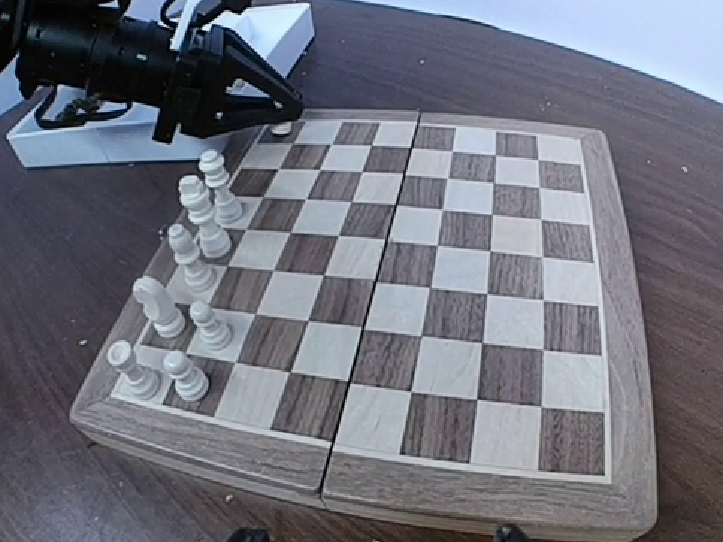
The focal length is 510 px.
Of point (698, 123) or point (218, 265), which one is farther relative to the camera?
point (698, 123)

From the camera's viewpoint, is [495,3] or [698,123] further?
[495,3]

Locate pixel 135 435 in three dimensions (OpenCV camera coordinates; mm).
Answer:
(-110, 79, 220)

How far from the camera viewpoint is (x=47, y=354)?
289 mm

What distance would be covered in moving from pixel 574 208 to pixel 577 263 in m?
0.047

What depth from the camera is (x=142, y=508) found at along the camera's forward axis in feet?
0.718

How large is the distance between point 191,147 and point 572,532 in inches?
15.04

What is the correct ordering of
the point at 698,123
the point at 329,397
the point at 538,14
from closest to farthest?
the point at 329,397, the point at 698,123, the point at 538,14

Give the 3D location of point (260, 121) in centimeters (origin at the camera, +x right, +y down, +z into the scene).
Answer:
(-7.3, -10.8, 35.3)

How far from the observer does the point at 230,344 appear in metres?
0.251

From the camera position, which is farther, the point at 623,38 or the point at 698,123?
the point at 623,38

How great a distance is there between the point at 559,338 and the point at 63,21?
347mm

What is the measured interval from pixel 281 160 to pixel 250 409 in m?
0.193

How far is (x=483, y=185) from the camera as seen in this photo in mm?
313

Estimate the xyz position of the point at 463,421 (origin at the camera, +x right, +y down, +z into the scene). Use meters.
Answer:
(0.044, 0.065, 0.211)

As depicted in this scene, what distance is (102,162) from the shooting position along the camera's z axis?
43.0 centimetres

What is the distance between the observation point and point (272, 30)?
0.570 meters

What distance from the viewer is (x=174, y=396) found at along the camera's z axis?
0.233 metres

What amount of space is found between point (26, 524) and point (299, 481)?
16.6cm

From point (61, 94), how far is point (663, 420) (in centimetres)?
63.0

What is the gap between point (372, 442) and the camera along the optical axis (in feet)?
0.684

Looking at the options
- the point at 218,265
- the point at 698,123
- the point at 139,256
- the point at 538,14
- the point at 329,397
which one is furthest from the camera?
the point at 538,14

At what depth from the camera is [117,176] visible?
0.414 meters
